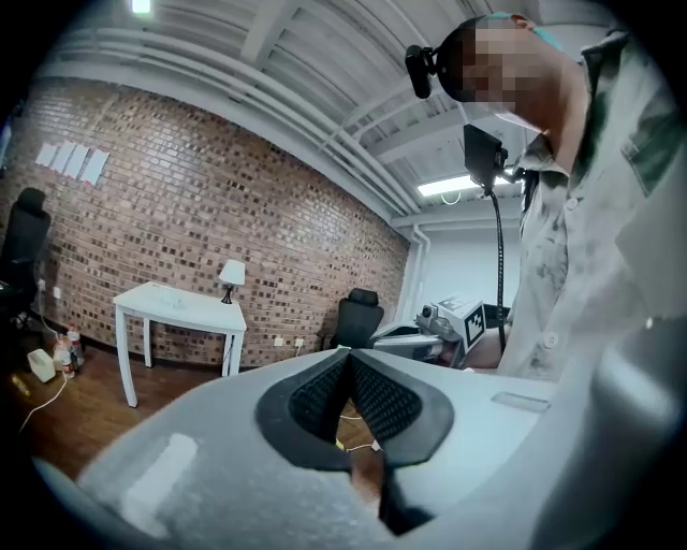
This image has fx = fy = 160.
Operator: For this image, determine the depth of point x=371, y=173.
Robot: 5.6 ft
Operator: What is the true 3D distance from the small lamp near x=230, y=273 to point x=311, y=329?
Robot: 3.7 ft
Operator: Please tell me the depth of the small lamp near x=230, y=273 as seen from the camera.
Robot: 3.7 ft
